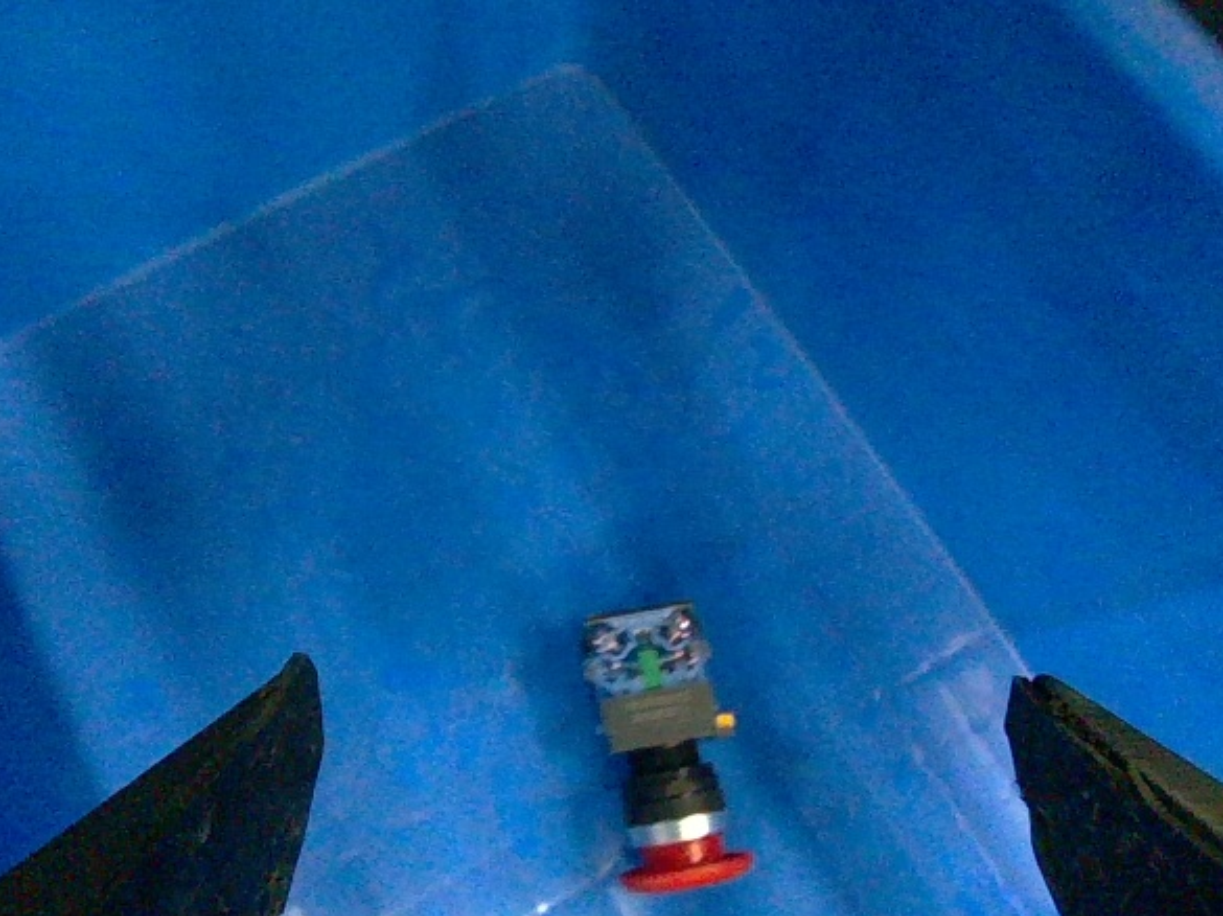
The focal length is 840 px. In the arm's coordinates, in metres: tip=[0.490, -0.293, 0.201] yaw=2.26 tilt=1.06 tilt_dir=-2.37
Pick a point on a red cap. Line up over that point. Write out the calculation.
Red cap: at (688, 866)
Where the gripper would land: (692, 863)
Offset right in the image ≈ -0.001 m
Offset up in the image ≈ 0.000 m
Image right, in the arm's axes = (cos(yaw), sin(yaw)) = (cos(2.26), sin(2.26)) = (-0.636, 0.772)
Image up, in the arm's axes = (-sin(yaw), cos(yaw)) = (-0.772, -0.636)
Move = offset right × image right + offset up × image up = -0.001 × (-0.636, 0.772) + 0.000 × (-0.772, -0.636) = (0.001, -0.001) m
Goal = tip + move = (0.490, -0.293) + (0.001, -0.001) = (0.491, -0.294) m
Distance to move = √(0.001² + (-0.001)²) = 0.001 m
Lined up to begin with (within 0.02 m)? 0.001 < 0.02, so yes
